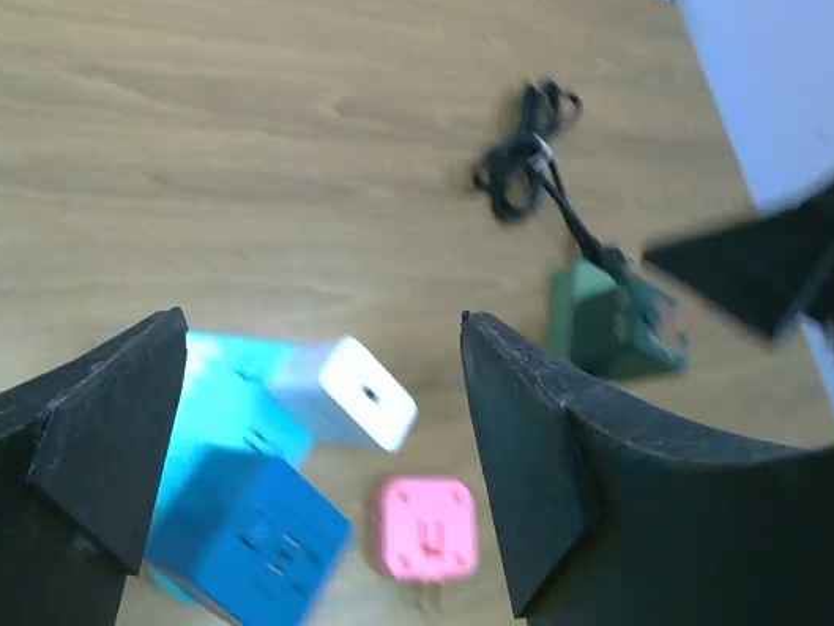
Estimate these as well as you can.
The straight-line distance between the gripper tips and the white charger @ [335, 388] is 5.9 inches.
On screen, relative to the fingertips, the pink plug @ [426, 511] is lower.
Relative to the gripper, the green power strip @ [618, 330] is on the right.
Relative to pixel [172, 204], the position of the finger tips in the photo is lower.
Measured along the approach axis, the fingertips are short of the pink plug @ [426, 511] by 1.3 inches.
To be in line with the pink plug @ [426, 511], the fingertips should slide 2.1 inches to the right.
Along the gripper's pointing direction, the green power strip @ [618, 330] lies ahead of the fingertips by 5.5 inches.
